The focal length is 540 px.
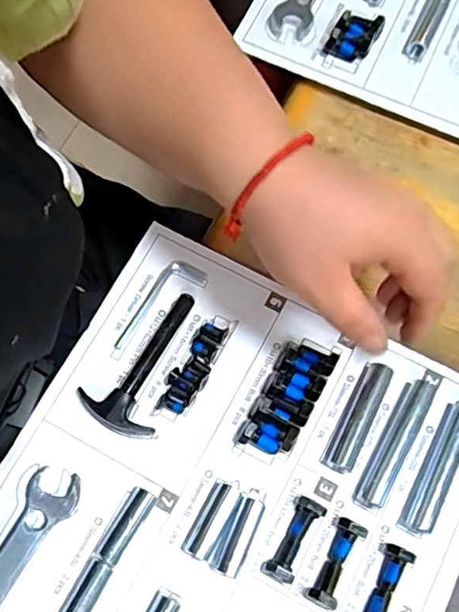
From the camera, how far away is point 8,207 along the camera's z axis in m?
0.203

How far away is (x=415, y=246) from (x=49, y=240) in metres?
0.181

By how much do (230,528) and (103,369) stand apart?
0.434ft

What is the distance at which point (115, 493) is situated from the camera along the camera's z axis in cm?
32.1

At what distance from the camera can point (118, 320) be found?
1.217ft

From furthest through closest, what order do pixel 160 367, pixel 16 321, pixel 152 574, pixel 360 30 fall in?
1. pixel 360 30
2. pixel 160 367
3. pixel 152 574
4. pixel 16 321

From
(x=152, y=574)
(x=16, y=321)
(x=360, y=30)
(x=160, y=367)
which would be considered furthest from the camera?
(x=360, y=30)

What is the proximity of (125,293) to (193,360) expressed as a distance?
69 mm

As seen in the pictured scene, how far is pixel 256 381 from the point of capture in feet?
1.199

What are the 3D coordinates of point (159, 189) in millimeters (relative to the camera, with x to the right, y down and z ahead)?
(-66, -97, 480)

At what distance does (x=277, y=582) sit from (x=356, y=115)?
13.86 inches

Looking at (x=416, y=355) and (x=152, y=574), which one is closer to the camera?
(x=152, y=574)

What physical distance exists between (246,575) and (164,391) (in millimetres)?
127

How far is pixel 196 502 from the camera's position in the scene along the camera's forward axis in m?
0.327

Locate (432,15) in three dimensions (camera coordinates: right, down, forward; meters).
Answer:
(0.157, -0.230, 0.515)

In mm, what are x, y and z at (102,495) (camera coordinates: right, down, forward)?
(-82, 121, 320)

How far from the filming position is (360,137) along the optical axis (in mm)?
456

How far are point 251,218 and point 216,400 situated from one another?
121 mm

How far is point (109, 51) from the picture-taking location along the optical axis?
12.43 inches

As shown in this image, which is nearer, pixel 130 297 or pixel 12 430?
pixel 12 430

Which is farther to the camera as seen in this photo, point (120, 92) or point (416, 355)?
point (416, 355)

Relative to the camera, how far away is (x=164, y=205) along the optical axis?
1.617 ft

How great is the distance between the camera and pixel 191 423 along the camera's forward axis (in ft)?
1.142
